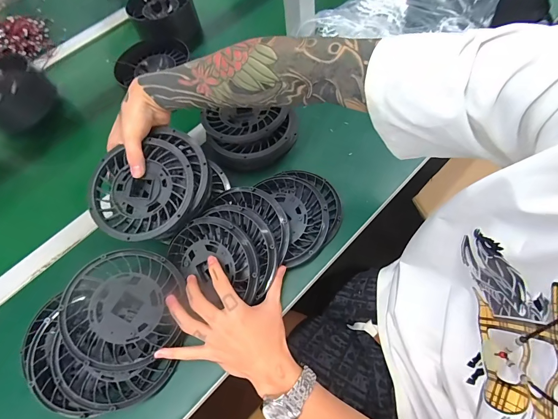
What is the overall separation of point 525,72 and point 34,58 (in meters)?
0.930

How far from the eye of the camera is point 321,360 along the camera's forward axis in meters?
0.490

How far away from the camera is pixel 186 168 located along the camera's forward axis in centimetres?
39.9

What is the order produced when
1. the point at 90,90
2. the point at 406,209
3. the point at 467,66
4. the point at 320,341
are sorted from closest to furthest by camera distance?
the point at 467,66 → the point at 320,341 → the point at 406,209 → the point at 90,90

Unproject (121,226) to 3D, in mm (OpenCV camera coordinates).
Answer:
(-198, 21, 392)

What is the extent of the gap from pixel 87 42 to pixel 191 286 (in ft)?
2.313

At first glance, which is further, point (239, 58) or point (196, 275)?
point (196, 275)

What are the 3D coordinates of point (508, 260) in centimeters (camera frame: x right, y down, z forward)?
(21.4, 4.8, 28.9)

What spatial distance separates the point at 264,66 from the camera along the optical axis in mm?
324

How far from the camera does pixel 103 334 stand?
13.84 inches

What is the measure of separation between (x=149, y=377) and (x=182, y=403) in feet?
0.163

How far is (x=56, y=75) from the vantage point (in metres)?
0.943

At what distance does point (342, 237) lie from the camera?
57.7 cm

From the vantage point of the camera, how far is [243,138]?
1.455 ft

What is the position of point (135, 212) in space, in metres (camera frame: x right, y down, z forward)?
(-0.183, 0.004, 0.396)

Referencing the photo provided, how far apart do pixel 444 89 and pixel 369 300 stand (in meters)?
0.390

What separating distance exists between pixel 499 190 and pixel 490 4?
45.9 centimetres

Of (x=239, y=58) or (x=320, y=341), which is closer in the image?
(x=239, y=58)

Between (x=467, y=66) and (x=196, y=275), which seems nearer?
(x=467, y=66)

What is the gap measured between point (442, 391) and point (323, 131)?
419mm

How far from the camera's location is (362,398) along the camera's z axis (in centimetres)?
46.1

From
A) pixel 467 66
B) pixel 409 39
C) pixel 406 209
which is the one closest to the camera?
pixel 467 66

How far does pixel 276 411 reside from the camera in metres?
0.344
